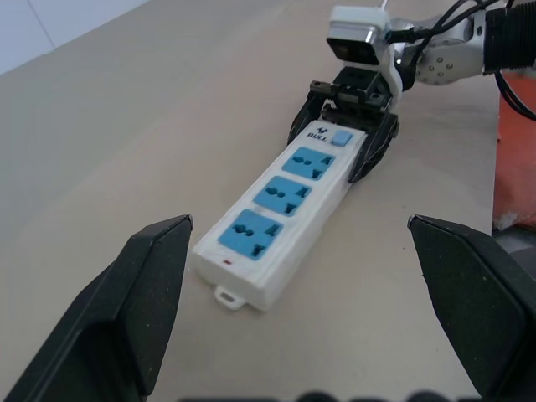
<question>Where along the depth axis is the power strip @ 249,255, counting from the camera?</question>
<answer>21.7 centimetres</answer>
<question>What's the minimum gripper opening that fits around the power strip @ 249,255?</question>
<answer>6.4 centimetres</answer>
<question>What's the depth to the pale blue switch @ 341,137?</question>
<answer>28.5 centimetres</answer>
